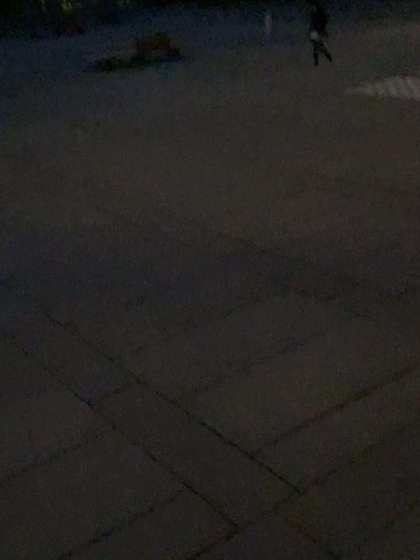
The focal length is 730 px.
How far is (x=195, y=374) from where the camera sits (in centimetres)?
477

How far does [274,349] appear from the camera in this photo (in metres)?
4.93

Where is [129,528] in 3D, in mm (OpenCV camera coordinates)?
(-392, 1213, 3528)

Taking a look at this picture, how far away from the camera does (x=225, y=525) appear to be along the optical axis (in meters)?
3.52

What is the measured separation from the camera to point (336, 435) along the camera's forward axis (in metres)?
4.10

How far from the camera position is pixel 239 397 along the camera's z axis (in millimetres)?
4522

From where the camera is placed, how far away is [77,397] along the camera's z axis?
465cm

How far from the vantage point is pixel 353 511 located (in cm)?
352

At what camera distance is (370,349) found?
4.91m

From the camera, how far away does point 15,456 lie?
4.13 m
